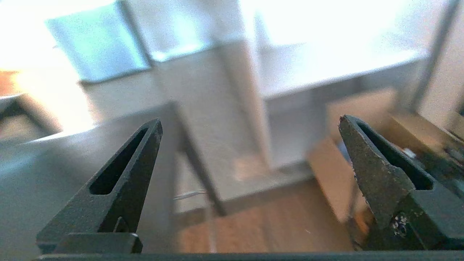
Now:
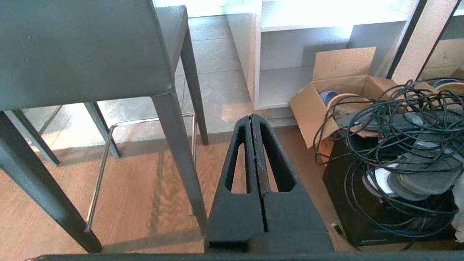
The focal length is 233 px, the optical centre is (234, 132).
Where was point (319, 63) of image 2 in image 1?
[332, 115]
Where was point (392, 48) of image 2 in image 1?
[414, 84]
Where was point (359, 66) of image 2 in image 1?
[379, 110]
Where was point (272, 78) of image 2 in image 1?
[281, 125]
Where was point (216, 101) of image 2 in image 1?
[226, 156]
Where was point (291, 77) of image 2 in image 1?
[302, 121]
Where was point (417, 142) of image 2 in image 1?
out of view
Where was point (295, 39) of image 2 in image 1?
hidden
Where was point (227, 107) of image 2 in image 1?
[239, 162]
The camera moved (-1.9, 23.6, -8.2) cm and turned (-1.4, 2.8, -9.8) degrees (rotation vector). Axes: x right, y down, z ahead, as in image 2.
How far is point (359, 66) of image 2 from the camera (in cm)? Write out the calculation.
Match in image 1: (379, 110)
Lens distortion: small
Corrected for the turn = (379, 110) rotated by (1.4, -2.8, 9.8) degrees = (366, 128)
Parallax in y = 128 - 66 = 62 px
Pixels from centre = 128 - 132 = -4 px
Depth = (focal length * move down - pixels from centre * move ahead) / parallax = (233 * 23.6 - (-4) * (-8.2)) / 62 = (5498.8 - 32.8) / 62 = 5466 / 62 = 88.2 cm
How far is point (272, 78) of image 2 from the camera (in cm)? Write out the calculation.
Match in image 1: (281, 125)
Lens distortion: small
Corrected for the turn = (281, 125) rotated by (1.4, -2.8, 9.8) degrees = (270, 126)
Parallax in y = 126 - 78 = 48 px
Pixels from centre = 126 - 132 = -6 px
Depth = (focal length * move down - pixels from centre * move ahead) / parallax = (233 * 23.6 - (-6) * (-8.2)) / 48 = (5498.8 - 49.2) / 48 = 5449.6 / 48 = 113.5 cm
